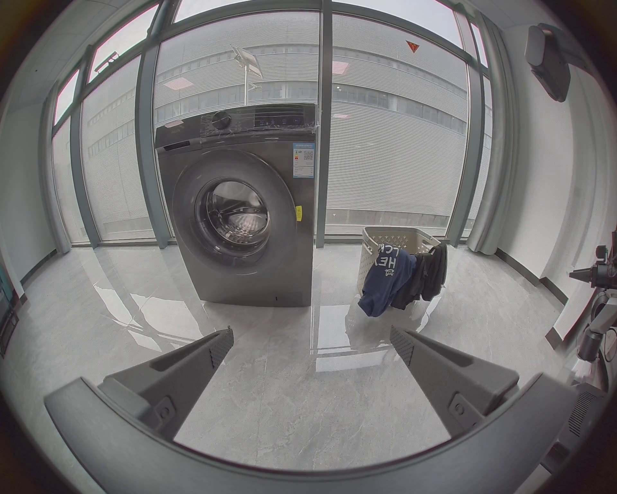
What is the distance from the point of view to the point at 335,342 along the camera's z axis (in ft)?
2.097

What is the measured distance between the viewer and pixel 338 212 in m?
1.408

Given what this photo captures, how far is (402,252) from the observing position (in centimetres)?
61.1

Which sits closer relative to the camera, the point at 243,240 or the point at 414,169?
the point at 243,240

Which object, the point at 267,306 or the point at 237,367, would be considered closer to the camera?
the point at 237,367

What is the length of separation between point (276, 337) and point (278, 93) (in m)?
1.508

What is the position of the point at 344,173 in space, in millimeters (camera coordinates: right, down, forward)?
(291, -583, 1257)

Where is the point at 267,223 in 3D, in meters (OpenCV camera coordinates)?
(-0.149, -0.085, 0.599)

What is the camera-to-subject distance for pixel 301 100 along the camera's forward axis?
0.957 meters

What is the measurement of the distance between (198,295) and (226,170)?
0.646 metres

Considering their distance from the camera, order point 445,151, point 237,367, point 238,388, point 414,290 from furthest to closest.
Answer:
point 445,151
point 414,290
point 237,367
point 238,388

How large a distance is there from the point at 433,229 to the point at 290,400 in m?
1.912

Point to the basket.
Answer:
(397, 242)

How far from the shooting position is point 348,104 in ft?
3.276

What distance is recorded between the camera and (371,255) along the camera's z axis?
28.24 inches

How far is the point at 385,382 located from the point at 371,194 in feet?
4.295

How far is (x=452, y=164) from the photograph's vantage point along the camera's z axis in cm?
120.9

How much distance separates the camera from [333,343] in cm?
63.4
